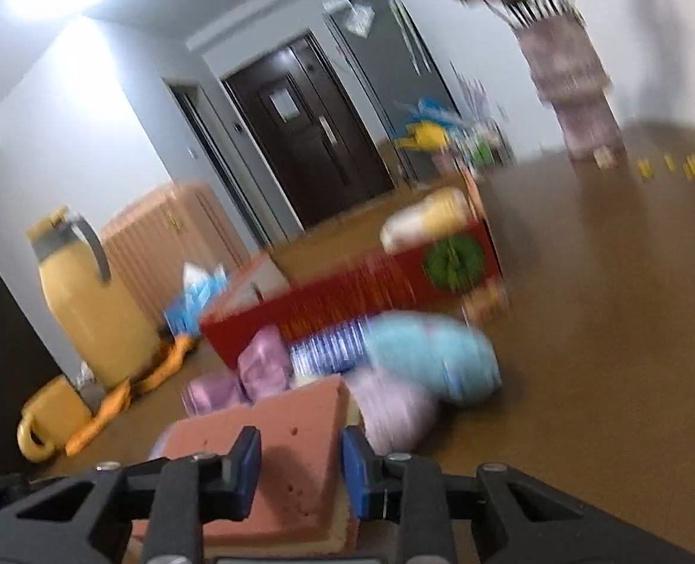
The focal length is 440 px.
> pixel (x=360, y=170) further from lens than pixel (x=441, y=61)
yes
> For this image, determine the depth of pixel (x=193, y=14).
roughly 11.8 feet
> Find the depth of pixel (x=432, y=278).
roughly 1.3 feet
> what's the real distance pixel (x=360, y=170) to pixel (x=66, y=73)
roughly 10.7 feet
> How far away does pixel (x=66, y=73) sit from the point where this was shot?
roughly 8.4 feet
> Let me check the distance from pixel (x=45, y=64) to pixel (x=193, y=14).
roughly 5.3 feet
